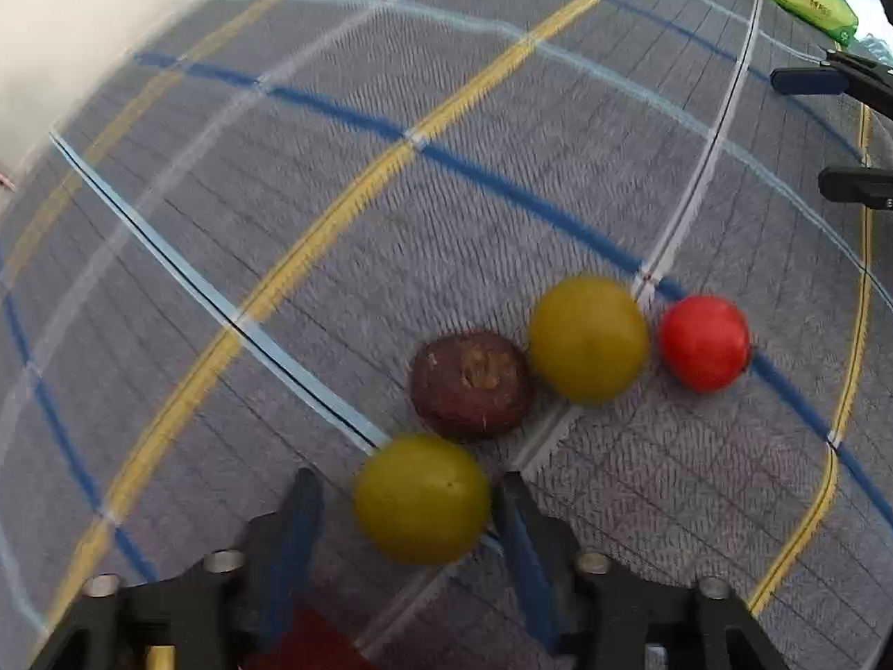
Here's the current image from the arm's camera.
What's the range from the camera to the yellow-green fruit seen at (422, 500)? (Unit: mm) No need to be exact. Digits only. 98
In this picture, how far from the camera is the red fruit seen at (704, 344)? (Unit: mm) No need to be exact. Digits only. 102
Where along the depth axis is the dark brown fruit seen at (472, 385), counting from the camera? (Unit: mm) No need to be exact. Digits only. 111
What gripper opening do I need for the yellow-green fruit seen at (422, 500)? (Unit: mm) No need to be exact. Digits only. 34
